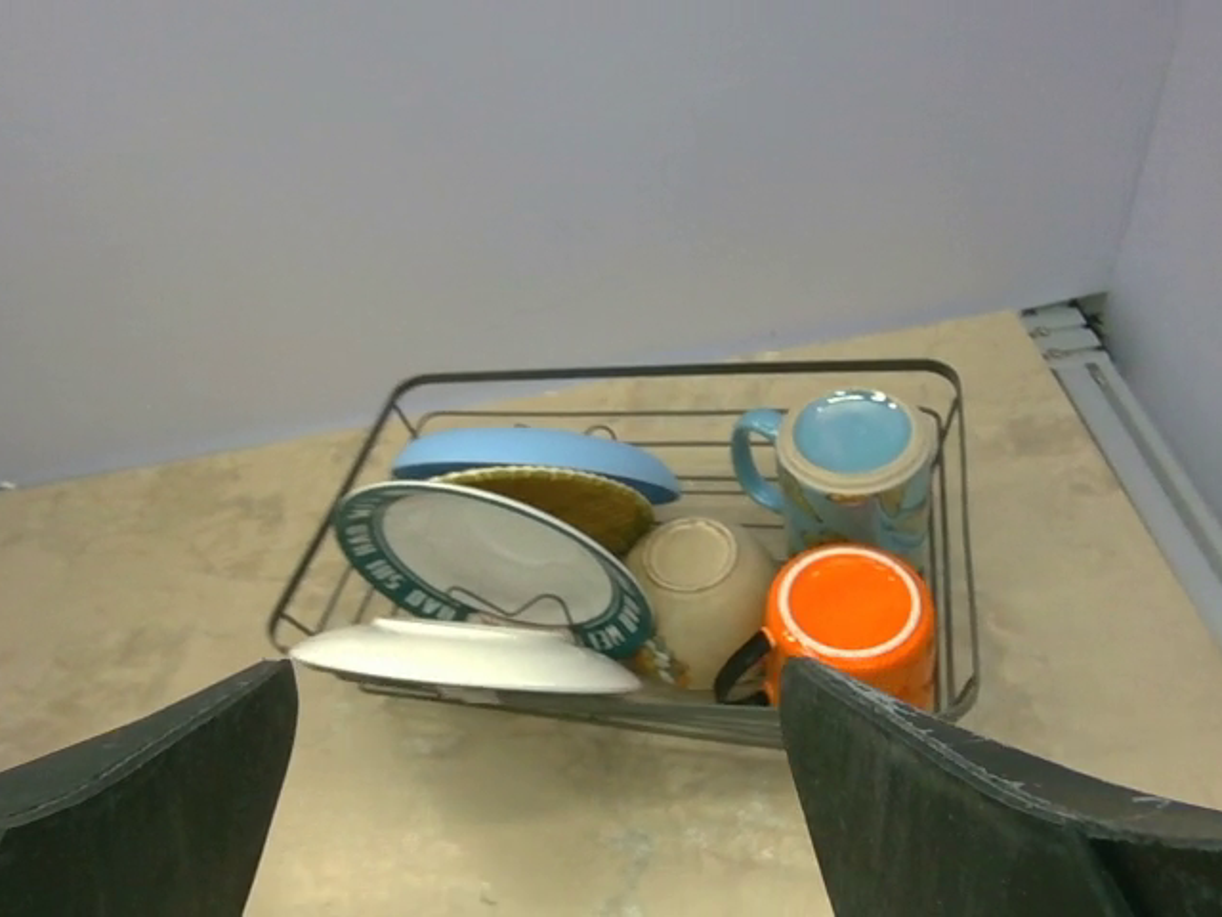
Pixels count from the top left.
**Question:** Compare the blue plate near column 459, row 449 with the white dish near column 459, row 654: which one is closer to the camera? Tell me briefly.
**Answer:** The closer one is the white dish.

**Question:** Along its longest axis, how long is the white dish near column 459, row 654, in metres? Tell me briefly.
**Answer:** Around 0.169 meters long.

